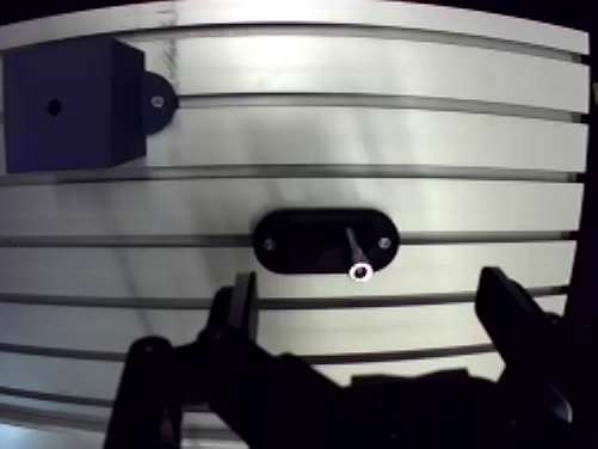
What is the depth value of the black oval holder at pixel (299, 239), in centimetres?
31.2 cm
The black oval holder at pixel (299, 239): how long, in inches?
4.1 in
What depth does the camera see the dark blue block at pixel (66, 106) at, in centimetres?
23.2 cm
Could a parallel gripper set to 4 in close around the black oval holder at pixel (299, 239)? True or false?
True
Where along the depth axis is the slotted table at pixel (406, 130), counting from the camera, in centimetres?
31.2 cm
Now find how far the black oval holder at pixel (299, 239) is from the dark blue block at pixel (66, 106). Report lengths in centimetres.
17.3 cm
